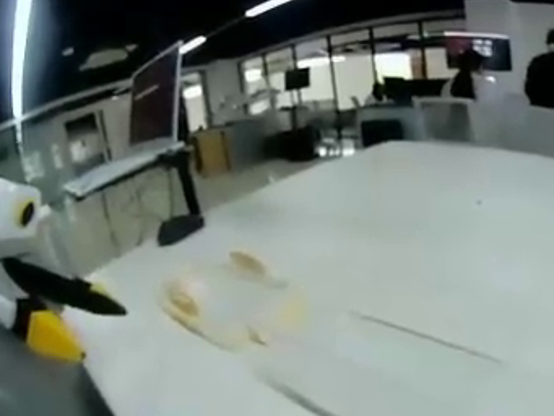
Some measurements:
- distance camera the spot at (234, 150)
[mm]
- 4995 mm
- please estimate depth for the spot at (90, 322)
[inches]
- 16 in
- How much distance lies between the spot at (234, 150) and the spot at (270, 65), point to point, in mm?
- 1651 mm
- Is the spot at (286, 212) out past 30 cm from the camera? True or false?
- true
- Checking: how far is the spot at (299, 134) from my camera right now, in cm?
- 509 cm
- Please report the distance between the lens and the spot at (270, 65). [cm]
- 543 cm
